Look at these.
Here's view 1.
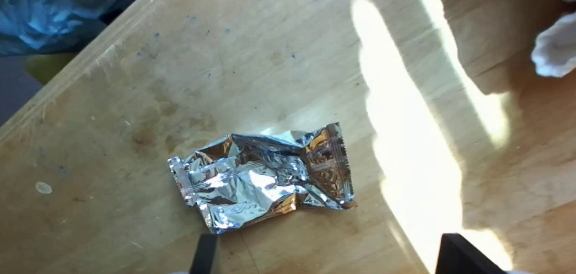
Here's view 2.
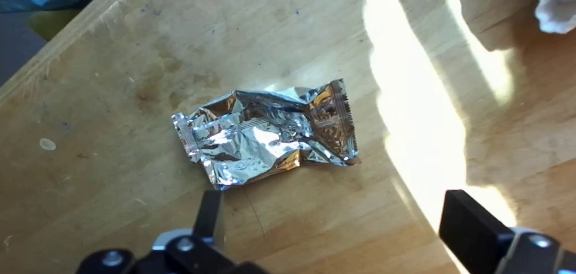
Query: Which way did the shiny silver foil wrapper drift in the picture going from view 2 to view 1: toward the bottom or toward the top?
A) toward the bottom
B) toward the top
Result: A
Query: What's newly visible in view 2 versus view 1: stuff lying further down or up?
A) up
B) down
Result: B
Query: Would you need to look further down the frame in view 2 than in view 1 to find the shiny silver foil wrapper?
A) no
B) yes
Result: A
